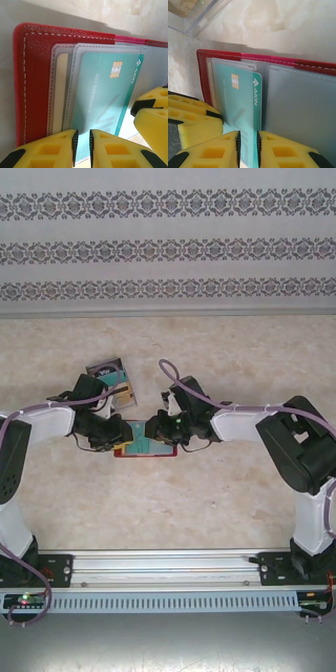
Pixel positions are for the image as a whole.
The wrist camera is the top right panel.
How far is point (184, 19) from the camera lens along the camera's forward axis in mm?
159

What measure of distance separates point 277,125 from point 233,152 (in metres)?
0.04

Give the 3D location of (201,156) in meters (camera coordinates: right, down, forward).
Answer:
(-0.024, 0.034, 0.063)

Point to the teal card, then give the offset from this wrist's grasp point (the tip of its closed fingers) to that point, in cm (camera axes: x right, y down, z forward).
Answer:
(241, 95), offset (-0.6, -2.8, 1.1)

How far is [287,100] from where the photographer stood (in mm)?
89

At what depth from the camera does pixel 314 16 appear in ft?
0.23

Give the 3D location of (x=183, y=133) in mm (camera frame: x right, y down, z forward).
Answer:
(-47, 34, 92)

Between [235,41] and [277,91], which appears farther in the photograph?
[235,41]

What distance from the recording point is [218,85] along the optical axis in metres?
0.13

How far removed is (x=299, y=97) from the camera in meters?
0.08

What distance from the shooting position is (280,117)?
0.09 m

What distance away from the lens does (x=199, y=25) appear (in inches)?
5.83

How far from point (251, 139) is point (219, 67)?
0.07 metres

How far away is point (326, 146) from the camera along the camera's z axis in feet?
0.24

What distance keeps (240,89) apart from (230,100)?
0.062 ft

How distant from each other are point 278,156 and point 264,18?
81 mm

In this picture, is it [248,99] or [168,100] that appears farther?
[168,100]

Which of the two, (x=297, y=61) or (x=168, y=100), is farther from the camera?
(x=168, y=100)
